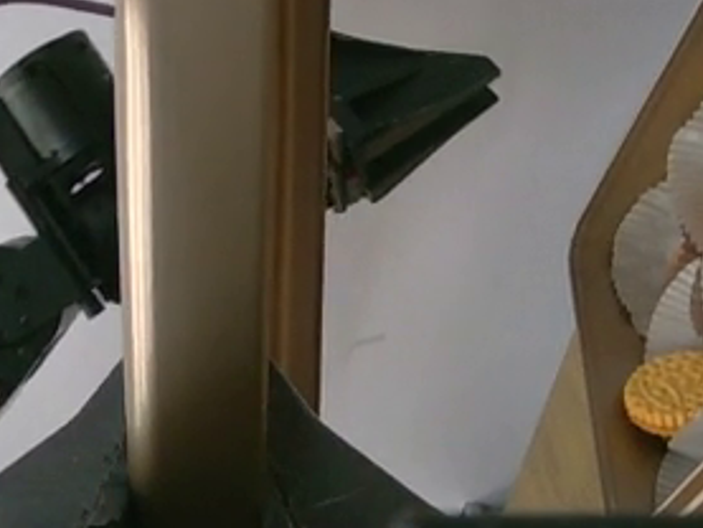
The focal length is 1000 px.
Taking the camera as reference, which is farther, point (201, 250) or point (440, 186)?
point (440, 186)

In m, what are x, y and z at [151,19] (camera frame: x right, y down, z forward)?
(-0.016, -0.019, 0.076)

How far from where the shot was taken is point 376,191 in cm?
50.0

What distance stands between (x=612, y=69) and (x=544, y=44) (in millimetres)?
47

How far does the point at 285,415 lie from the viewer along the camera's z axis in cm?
10.1

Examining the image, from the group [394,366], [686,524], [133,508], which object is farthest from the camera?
[394,366]

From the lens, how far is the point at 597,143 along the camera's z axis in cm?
67.5

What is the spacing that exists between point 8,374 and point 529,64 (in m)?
0.381

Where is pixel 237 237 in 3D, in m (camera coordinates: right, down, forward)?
(-0.009, -0.002, 0.077)

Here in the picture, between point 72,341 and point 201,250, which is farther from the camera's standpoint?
point 72,341

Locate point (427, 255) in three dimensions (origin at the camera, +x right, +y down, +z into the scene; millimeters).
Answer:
(50, -7, 707)

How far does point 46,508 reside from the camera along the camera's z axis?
0.075 m

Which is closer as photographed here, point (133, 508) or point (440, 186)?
point (133, 508)

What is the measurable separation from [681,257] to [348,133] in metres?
0.186

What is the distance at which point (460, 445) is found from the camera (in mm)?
775

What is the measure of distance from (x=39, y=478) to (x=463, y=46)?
0.595 meters

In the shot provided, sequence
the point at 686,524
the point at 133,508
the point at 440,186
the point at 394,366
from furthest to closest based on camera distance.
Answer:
the point at 394,366 → the point at 440,186 → the point at 133,508 → the point at 686,524

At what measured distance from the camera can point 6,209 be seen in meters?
0.672

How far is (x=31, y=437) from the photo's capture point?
75.7 centimetres

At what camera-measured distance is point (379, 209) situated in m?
0.688

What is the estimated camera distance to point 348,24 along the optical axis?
639 millimetres

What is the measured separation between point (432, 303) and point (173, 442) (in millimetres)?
649

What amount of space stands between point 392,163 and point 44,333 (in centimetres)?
18.8
